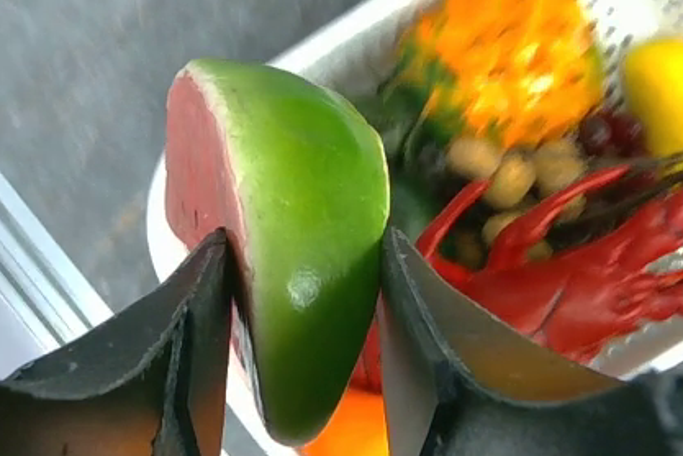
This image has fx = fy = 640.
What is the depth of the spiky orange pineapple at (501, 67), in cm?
33.2
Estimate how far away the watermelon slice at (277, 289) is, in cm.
14.3
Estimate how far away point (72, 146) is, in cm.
43.5
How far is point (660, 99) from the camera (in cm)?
37.2
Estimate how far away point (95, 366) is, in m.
0.076
